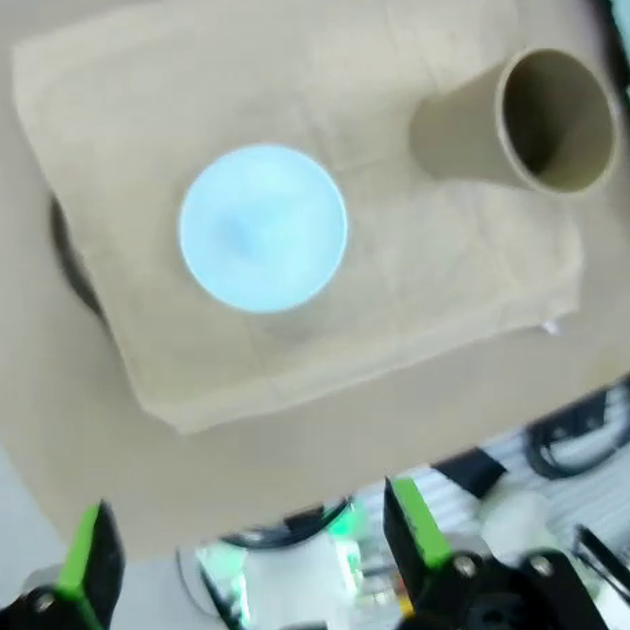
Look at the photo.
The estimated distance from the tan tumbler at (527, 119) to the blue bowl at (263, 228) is 202 mm.
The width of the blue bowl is 117 mm.
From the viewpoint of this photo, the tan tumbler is 300 mm away.
